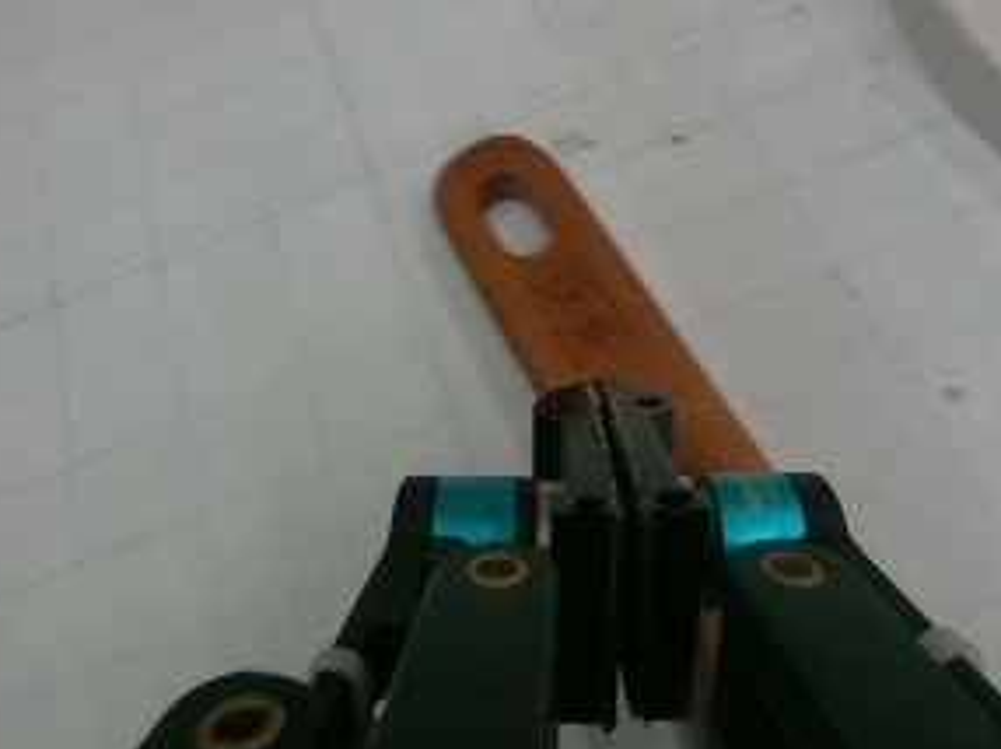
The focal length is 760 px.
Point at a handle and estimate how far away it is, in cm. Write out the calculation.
Location: (558, 264)
Edges: (527, 371), (644, 288)
Size in pixels = √((644 − 527)² + (371 − 288)²) = 143 px
True size ≈ 2.5 cm
Distance = focal length × true size / size in pixels = 760 × 2.5 / 143 = 13.3 cm
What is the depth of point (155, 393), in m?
0.145
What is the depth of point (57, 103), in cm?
18.3
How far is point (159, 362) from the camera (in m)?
0.148
